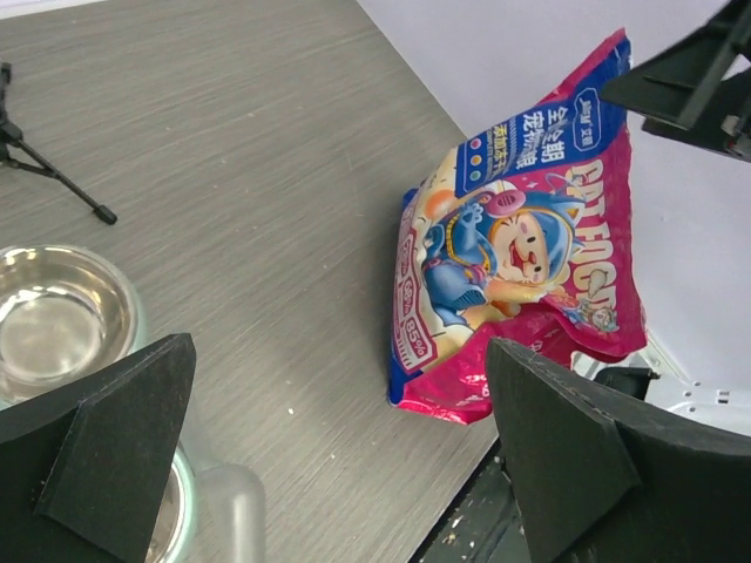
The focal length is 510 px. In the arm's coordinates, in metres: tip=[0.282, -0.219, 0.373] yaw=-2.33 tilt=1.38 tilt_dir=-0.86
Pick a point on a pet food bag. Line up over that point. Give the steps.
Pet food bag: at (514, 229)
Where the gripper would land: (164, 478)
Error right in the image: about 0.247 m
Error up in the image: about 0.204 m
Image right, in the arm's axes = (cos(yaw), sin(yaw)) = (cos(-2.33), sin(-2.33)) = (-0.688, -0.725)
Image up, in the arm's axes = (-sin(yaw), cos(yaw)) = (0.725, -0.688)
Move = error right * image right + error up * image up = 0.247 * (-0.688, -0.725) + 0.204 * (0.725, -0.688) = (-0.022, -0.319) m
Target = tip + move = (0.282, -0.219) + (-0.022, -0.319) = (0.260, -0.538) m
Distance to move = sqrt((-0.022)^2 + (-0.319)^2) = 0.320 m
Lined up already (within 0.02 m)? 0.320 >= 0.02, so no
